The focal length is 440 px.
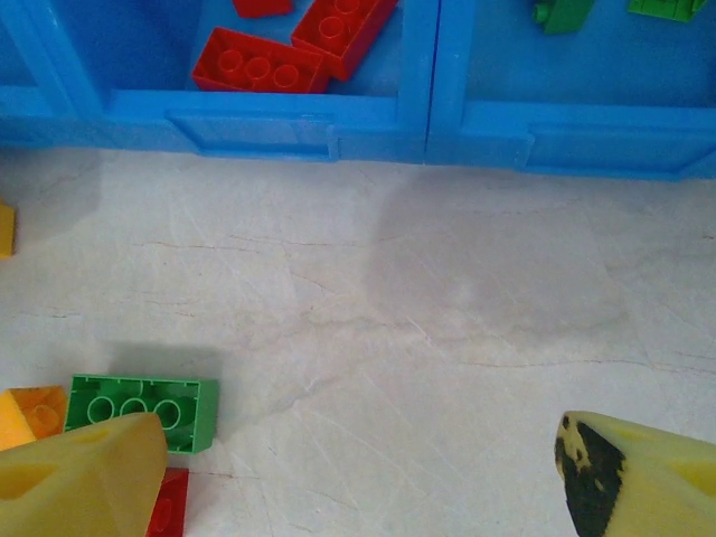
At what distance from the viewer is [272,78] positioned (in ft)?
0.73

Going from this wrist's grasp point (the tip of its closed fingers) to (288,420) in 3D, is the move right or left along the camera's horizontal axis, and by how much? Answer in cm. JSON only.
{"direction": "left", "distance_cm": 3.3}

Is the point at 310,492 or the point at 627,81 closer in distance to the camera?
the point at 310,492

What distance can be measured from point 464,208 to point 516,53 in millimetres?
93

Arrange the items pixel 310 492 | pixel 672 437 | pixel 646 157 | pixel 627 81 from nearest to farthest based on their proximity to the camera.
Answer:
pixel 672 437
pixel 646 157
pixel 310 492
pixel 627 81

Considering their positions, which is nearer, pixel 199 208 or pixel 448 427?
pixel 448 427

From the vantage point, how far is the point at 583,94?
8.93 inches

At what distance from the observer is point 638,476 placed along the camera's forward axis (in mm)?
67

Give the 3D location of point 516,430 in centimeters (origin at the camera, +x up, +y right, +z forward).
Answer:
(-7.3, 7.4, 19.9)

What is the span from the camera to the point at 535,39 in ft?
0.78

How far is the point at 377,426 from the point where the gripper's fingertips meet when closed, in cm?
11.9

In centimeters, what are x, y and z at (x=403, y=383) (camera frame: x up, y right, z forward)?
(-5.4, 2.4, 20.8)

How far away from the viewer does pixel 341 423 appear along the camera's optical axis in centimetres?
20.7

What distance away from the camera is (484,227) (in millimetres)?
220

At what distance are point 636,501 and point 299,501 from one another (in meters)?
0.17

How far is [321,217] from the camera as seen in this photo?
230 mm

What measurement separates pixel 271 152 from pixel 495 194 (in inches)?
4.49

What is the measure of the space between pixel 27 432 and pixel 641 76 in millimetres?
340

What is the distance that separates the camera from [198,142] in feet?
0.69

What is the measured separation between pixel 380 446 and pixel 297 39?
0.20m

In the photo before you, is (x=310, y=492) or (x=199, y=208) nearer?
(x=310, y=492)

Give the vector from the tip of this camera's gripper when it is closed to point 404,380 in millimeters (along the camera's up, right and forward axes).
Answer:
(-18, 23, 116)

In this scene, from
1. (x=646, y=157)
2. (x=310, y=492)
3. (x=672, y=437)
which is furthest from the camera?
(x=310, y=492)

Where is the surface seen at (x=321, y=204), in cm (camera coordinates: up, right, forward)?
(3.5, -1.6, 23.1)

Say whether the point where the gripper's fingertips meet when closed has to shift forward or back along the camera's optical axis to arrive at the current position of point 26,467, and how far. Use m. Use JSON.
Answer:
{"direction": "back", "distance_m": 0.023}

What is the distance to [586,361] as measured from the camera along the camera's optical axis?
202 millimetres

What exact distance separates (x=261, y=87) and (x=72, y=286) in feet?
0.48
